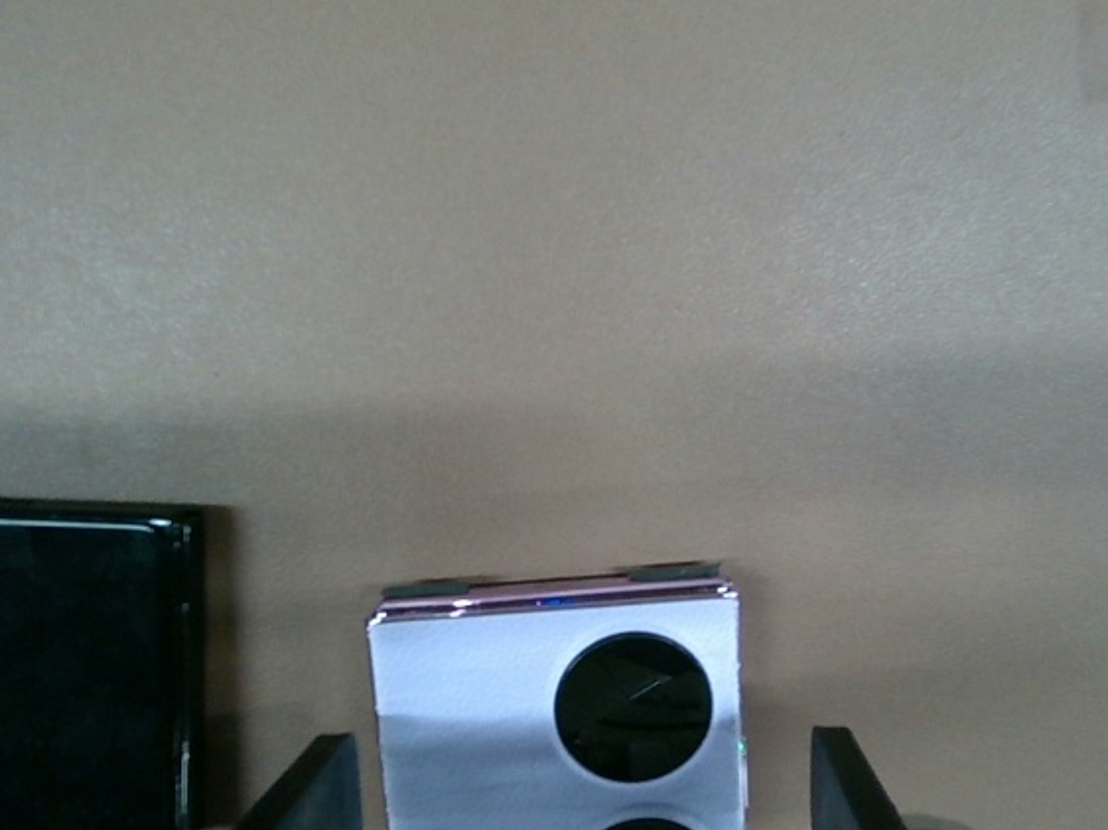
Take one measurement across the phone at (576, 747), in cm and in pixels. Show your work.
Actual size ≈ 7.3 cm
Edge pixels: (381, 755), (742, 741)
Apparent size = √((742 - 381)² + (755 - 741)²) = 361 px
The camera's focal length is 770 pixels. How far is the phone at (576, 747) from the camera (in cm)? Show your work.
Depth = focal length × actual size / apparent size = 770 × 7.3 / 361 = 15.6 cm
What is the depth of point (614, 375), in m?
0.160
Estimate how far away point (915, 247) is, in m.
0.162
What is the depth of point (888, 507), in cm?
16.8
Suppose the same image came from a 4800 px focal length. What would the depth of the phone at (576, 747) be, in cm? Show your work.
Depth = focal length × actual size / apparent size = 4800 × 7.3 / 361 = 97.1 cm
